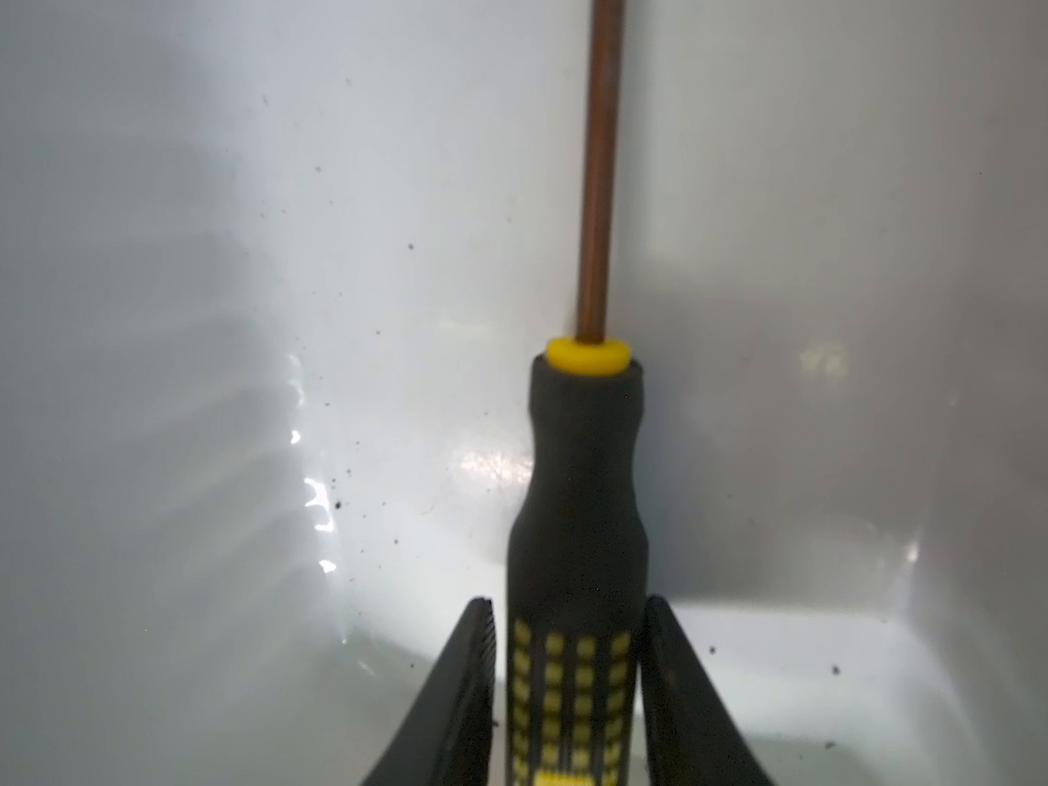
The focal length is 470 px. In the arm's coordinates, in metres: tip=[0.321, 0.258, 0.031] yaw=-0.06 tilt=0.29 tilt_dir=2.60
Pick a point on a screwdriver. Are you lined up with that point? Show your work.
Screwdriver: at (579, 539)
Where the gripper would land: (575, 625)
Error right in the image: about 0.003 m
Error up in the image: about 0.023 m
Image right, in the arm's axes = (cos(yaw), sin(yaw)) = (cos(-0.06), sin(-0.06)) = (0.998, -0.060)
Image up, in the arm's axes = (-sin(yaw), cos(yaw)) = (0.060, 0.998)
Move = error right * image right + error up * image up = 0.003 * (0.998, -0.060) + 0.023 * (0.060, 0.998) = (0.004, 0.023) m
Target = tip + move = (0.321, 0.258) + (0.004, 0.023) = (0.325, 0.281) m
Distance to move = sqrt(0.004^2 + 0.023^2) = 0.023 m
Lined up (within 0.02 m)? 0.023 >= 0.02, so no
